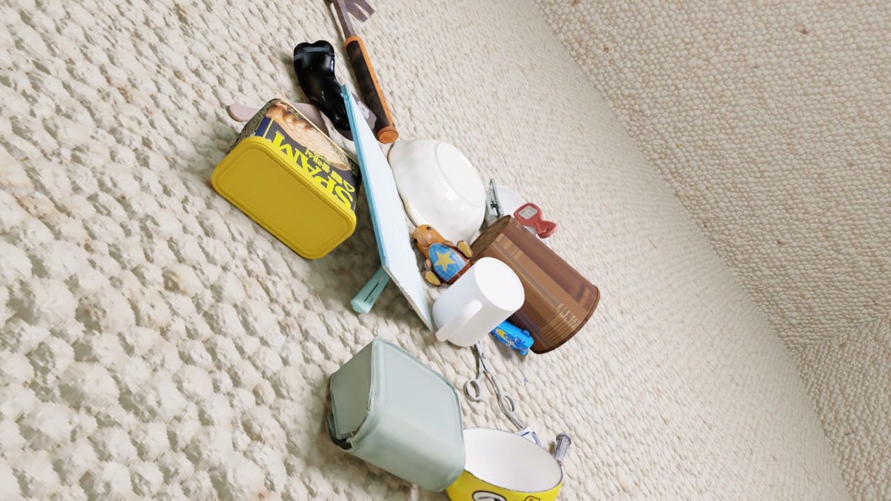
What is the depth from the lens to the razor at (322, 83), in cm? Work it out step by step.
Edge pixels: (320, 40), (339, 132)
Real size across the view ≈ 11.9 cm
Size in pixels = sqrt((339 - 320)^2 + (132 - 40)^2) = 94 px
Focal length ≈ 640 px
Distance from the camera = focal length * real size / size in pixels = 640 * 11.9 / 94 = 81.0 cm
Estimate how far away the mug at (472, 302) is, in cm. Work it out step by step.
Edge pixels: (435, 335), (514, 271)
Real size across the view ≈ 12.1 cm
Size in pixels = sqrt((514 - 435)^2 + (335 - 271)^2) = 102 px
Distance from the camera = focal length * real size / size in pixels = 640 * 12.1 / 102 = 75.9 cm
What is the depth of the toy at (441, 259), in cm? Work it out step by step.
Edge pixels: (432, 227), (433, 285)
Real size across the view ≈ 7.8 cm
Size in pixels = sqrt((433 - 432)^2 + (285 - 227)^2) = 58 px
Distance from the camera = focal length * real size / size in pixels = 640 * 7.8 / 58 = 86.1 cm
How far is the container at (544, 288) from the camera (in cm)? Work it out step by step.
Edge pixels: (480, 234), (578, 332)
Real size across the view ≈ 19.7 cm
Size in pixels = sqrt((578 - 480)^2 + (332 - 234)^2) = 139 px
Distance from the camera = focal length * real size / size in pixels = 640 * 19.7 / 139 = 90.7 cm
